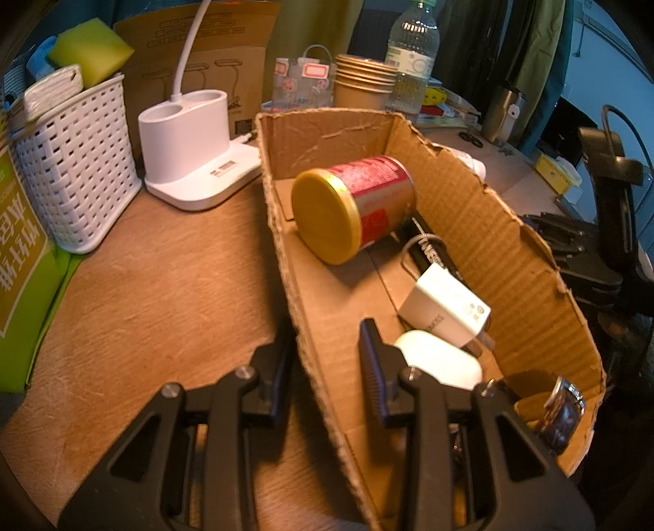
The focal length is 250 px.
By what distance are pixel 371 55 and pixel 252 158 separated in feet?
1.698

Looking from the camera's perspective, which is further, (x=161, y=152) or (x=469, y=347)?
(x=161, y=152)

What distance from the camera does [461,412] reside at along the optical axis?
0.205 ft

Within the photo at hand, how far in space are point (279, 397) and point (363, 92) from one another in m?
0.275

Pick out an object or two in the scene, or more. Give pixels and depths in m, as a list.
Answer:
- torn brown cardboard box [491, 244]: 0.129 m

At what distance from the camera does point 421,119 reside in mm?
415

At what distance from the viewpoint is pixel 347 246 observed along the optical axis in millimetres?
130

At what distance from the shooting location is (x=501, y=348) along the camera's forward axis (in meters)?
0.122

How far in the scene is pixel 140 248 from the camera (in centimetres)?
14.5

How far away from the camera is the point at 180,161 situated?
0.170 metres

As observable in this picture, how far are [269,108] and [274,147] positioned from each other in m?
0.154

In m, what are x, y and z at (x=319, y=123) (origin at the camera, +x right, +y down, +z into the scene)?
(-0.004, -0.113, 0.180)

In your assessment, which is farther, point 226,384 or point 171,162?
point 171,162

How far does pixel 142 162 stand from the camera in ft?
0.644

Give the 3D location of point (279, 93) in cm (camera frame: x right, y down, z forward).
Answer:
(-4.3, -16.6, 20.2)

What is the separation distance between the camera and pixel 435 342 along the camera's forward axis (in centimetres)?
10.8

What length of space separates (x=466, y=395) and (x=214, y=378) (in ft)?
0.363

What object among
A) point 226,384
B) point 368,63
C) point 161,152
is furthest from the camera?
point 368,63
